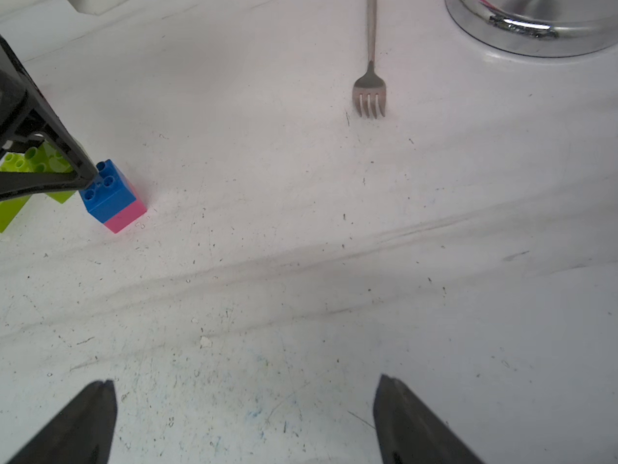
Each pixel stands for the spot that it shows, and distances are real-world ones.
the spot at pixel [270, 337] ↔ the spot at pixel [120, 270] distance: 5.0 in
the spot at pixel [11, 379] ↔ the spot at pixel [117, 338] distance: 3.2 in
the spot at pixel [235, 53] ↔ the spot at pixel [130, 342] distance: 10.8 in
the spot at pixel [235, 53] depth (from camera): 12.8 in
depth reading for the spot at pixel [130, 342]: 8.5 in
